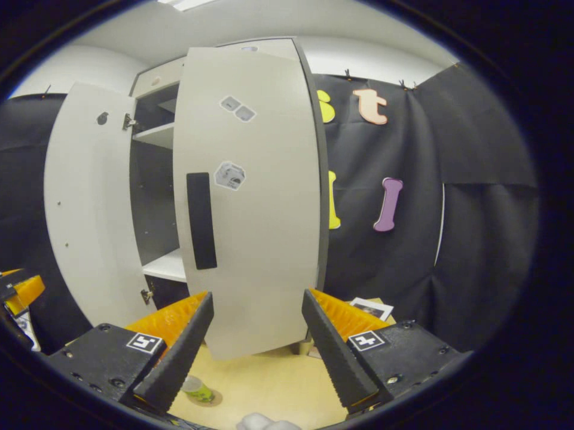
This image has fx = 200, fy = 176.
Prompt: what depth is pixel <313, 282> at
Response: about 0.37 metres

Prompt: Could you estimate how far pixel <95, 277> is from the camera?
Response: about 0.23 metres

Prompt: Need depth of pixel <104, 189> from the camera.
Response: about 0.28 metres

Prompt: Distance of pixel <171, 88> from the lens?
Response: about 0.34 metres

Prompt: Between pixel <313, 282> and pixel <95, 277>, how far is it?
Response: about 0.49 metres

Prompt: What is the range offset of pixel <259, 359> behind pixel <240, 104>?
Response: about 0.18 metres

